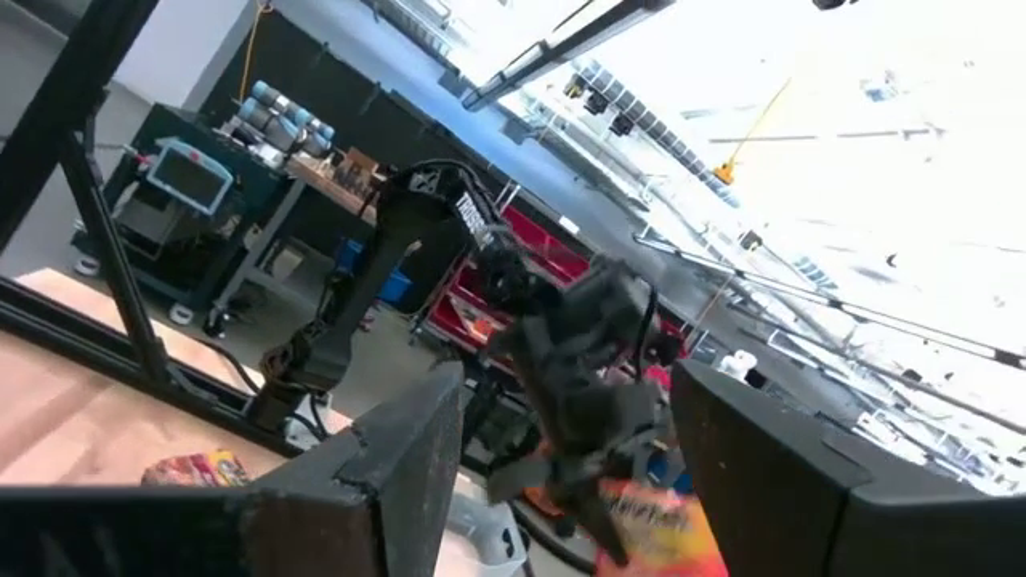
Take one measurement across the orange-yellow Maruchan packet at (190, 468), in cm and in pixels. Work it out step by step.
True size: about 9.1 cm
Edges: (148, 468), (242, 468)
Size in pixels = 242 - 148 = 94 px
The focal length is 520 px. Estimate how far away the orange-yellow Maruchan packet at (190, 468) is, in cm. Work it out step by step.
Distance = focal length * true size / size in pixels = 520 * 9.1 / 94 = 50.3 cm
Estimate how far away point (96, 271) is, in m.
2.278
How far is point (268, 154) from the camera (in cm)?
241.6
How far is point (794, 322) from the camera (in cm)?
513.4
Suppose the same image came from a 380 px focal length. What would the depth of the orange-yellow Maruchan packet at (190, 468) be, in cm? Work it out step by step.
Distance = focal length * true size / size in pixels = 380 * 9.1 / 94 = 36.8 cm
